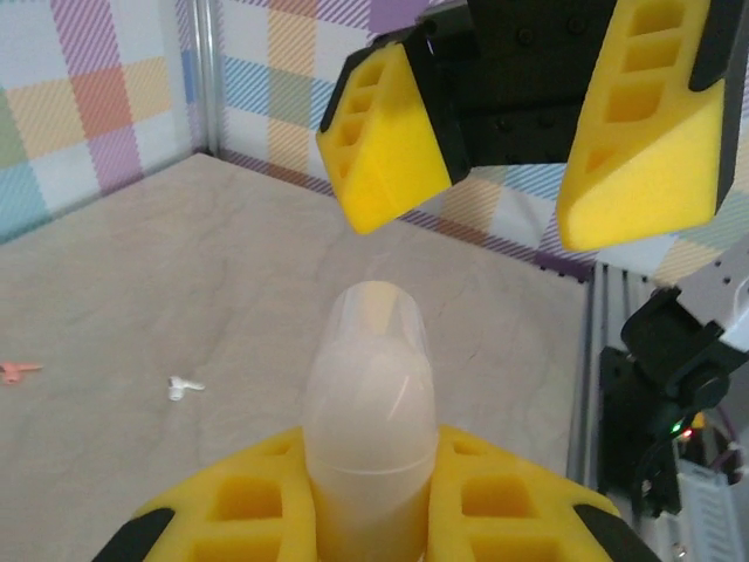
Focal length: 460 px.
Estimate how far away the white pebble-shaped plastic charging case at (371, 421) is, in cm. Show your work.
True size ≈ 2.0 cm
Edges: (302, 421), (437, 421)
Apparent size = 437 − 302 = 135 px
Distance from the camera = focal length × true size ÷ apparent size = 460 × 2.0 ÷ 135 = 6.8 cm
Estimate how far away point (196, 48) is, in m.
0.784
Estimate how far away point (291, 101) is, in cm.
80.6
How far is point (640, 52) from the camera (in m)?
0.102
